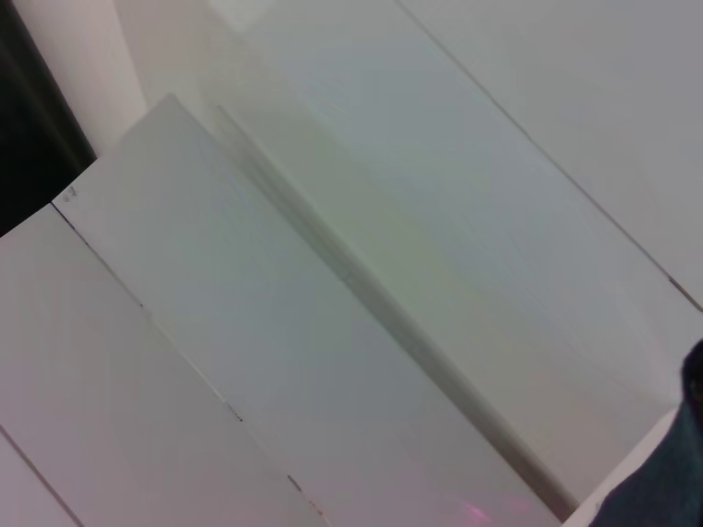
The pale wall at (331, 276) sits 4 feet from the camera.
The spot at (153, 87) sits 5 feet from the camera.
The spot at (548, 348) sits 3 feet from the camera.
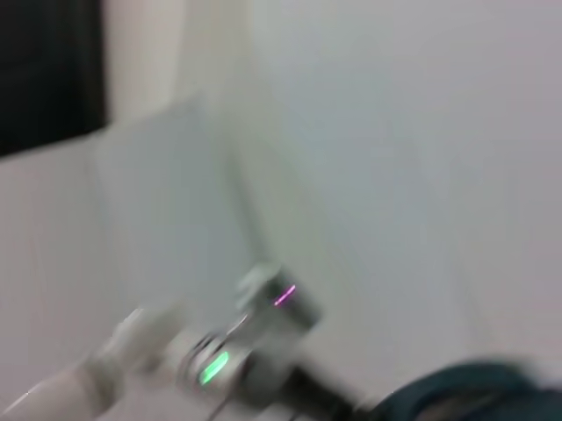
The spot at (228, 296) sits 5 feet from the camera.
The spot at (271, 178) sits 4 feet from the camera.
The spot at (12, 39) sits 10 feet from the camera.
